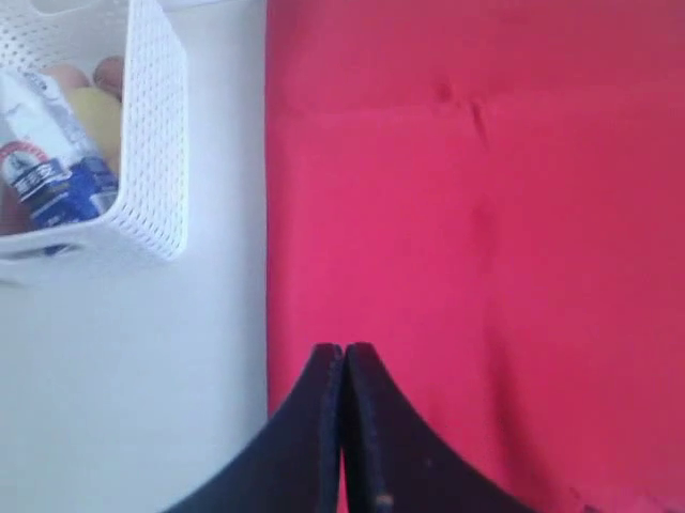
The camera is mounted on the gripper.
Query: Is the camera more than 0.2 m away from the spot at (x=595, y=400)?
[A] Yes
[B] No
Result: [A]
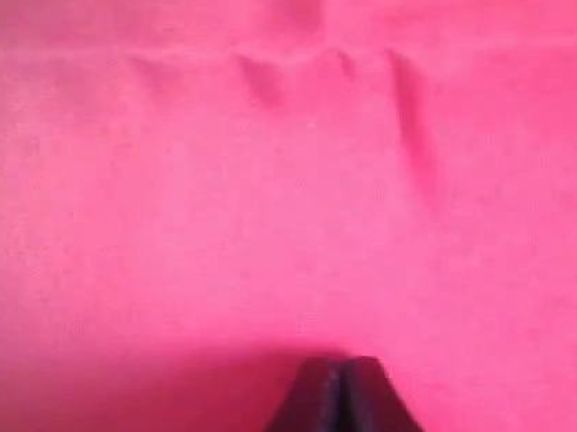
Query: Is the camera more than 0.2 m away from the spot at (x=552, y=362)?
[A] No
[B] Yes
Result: [A]
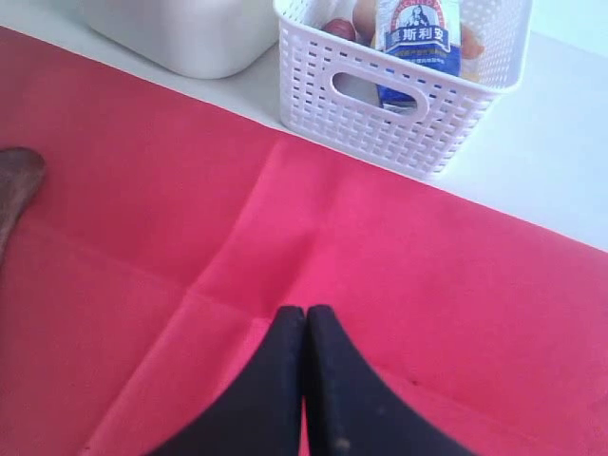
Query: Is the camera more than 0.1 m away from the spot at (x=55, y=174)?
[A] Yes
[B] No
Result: [A]
